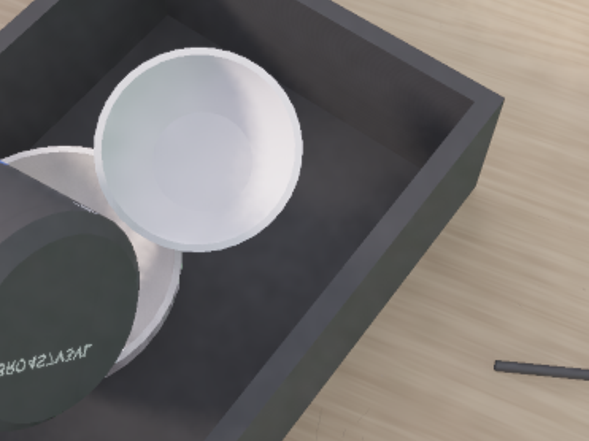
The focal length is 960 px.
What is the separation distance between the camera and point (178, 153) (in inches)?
16.44

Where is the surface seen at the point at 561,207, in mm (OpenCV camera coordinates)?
(129, -7, 471)

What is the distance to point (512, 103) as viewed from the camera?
1.640 feet

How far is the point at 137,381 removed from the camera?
0.43 m

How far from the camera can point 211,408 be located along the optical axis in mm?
421

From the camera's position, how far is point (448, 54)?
0.52 meters

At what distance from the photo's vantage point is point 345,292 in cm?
36.8

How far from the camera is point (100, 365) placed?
0.34 meters

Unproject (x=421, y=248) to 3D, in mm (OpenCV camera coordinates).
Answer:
(58, 13, 443)

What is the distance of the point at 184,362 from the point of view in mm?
431

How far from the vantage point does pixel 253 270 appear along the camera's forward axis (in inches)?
17.79
